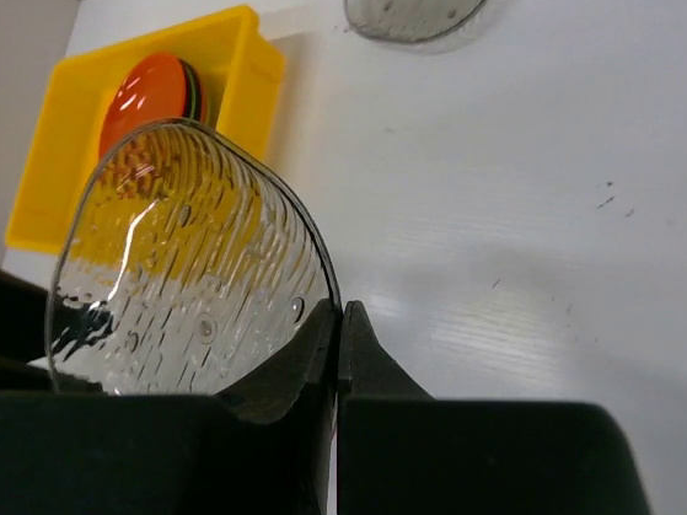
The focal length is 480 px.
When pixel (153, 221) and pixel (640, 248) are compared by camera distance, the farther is pixel (640, 248).
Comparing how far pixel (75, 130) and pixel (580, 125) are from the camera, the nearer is pixel (580, 125).
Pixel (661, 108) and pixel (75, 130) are 66 cm apart.
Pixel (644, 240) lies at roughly 26 cm from the camera.
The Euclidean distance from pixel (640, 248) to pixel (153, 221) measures 25 cm.
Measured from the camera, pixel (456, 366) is 31 cm away.
